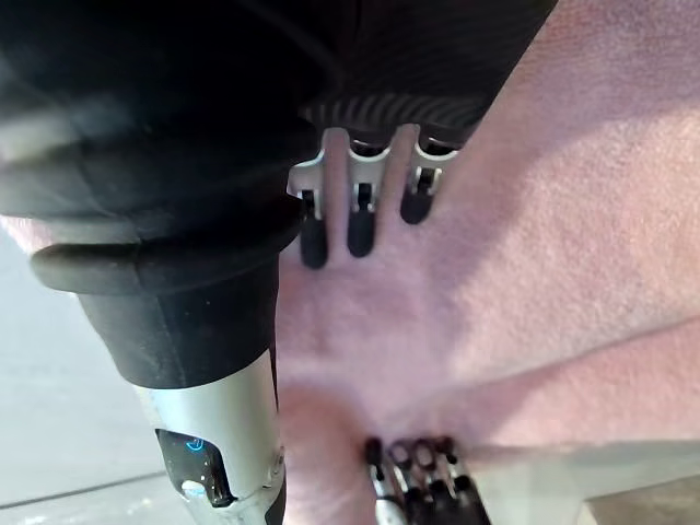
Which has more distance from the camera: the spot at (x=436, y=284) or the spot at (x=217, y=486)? the spot at (x=436, y=284)
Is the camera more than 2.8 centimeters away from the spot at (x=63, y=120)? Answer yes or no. yes
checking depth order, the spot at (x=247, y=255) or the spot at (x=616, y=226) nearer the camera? the spot at (x=247, y=255)
